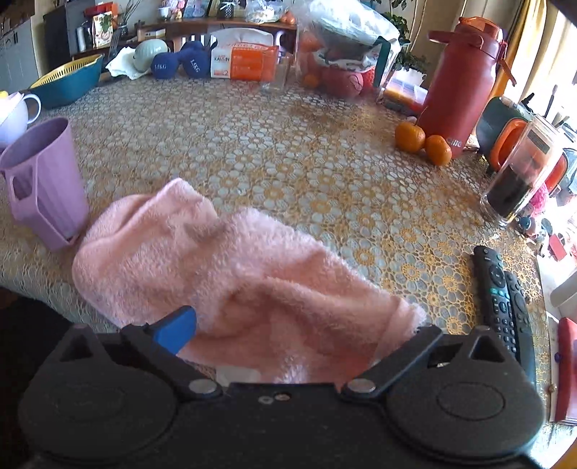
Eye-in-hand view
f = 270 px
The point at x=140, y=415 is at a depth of 4.1 centimetres.
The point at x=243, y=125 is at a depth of 33.8 centimetres.
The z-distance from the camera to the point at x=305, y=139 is 33.5 centimetres.
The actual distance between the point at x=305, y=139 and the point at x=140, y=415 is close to 34.8 centimetres.
